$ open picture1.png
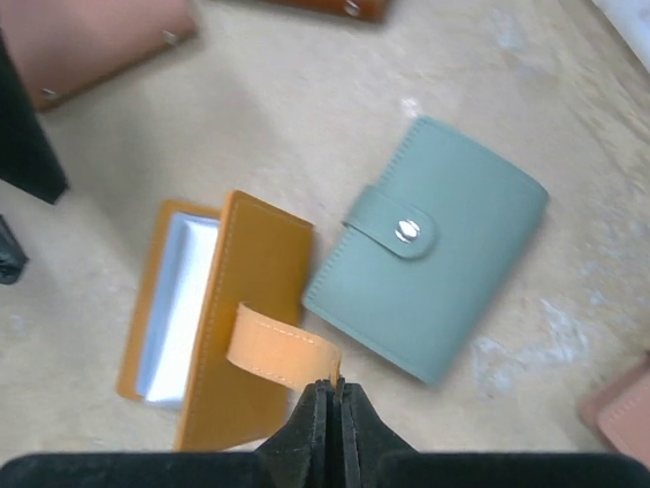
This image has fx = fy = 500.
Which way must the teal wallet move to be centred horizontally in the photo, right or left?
Left
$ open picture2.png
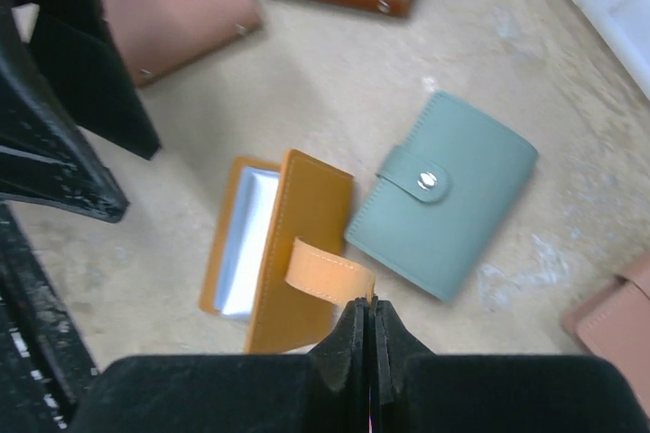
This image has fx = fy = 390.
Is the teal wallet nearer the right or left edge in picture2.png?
Right
